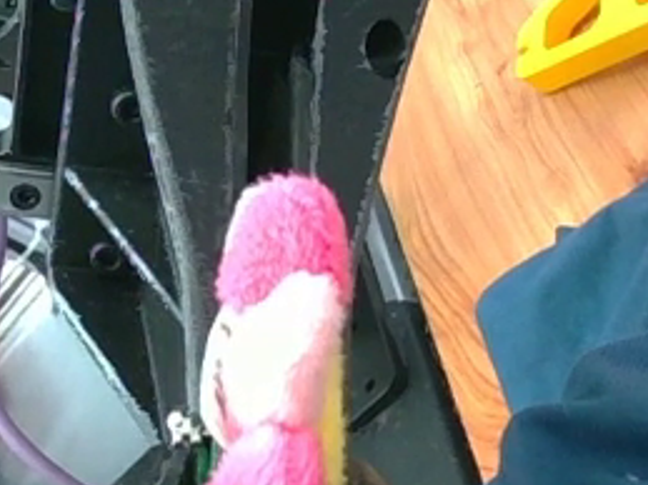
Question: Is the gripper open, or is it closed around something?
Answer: It looks closed around something soft.

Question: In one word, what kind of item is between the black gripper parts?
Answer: Plush

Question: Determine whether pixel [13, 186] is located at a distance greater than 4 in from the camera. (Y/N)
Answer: Y

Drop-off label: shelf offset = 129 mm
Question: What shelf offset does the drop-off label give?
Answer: 129 mm

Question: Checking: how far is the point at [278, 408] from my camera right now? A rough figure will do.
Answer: 4 in

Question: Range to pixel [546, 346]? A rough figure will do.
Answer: 13 in

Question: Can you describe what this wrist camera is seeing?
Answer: A fuzzy plush item in bright and pale pink sits among black mechanical parts, with a metallic piece and some purple wire at the left. On the right there is a wood-grain surface with part of a yellow object at the top and dark blue fabric lower down.

